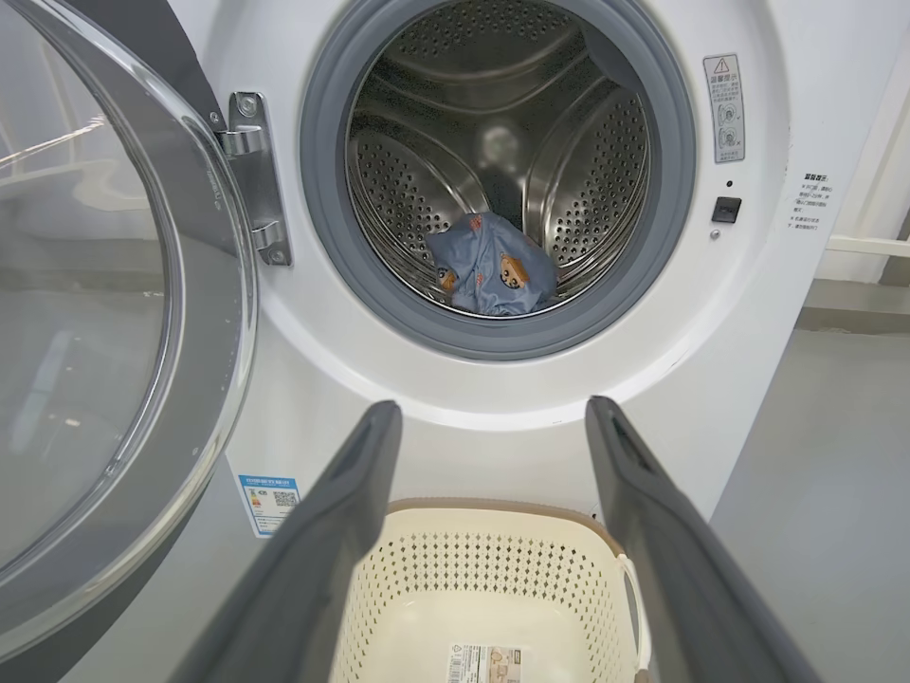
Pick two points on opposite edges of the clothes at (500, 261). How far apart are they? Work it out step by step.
True size: about 13.0 cm
Opposite edges: (446, 287), (537, 245)
Size in pixels = sqrt((537 - 446)^2 + (287 - 245)^2) = 100 px
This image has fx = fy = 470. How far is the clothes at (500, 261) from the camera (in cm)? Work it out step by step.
Distance = focal length * true size / size in pixels = 470 * 13.0 / 100 = 61.1 cm
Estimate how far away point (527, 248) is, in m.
0.60
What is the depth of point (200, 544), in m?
0.59
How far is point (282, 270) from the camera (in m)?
0.41
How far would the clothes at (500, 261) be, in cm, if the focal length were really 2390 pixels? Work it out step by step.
Distance = focal length * true size / size in pixels = 2390 * 13.0 / 100 = 310.7 cm
